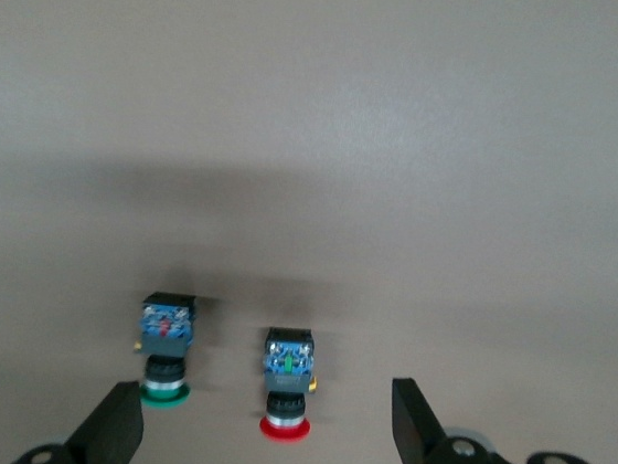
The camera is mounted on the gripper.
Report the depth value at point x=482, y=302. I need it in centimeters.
33.2 cm
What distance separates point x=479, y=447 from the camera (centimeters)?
10.5 cm
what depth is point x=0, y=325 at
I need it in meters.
0.329 m
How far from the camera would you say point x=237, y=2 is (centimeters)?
28.9 cm
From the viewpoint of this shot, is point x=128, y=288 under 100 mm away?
no
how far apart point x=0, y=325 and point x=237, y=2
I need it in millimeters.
306 mm
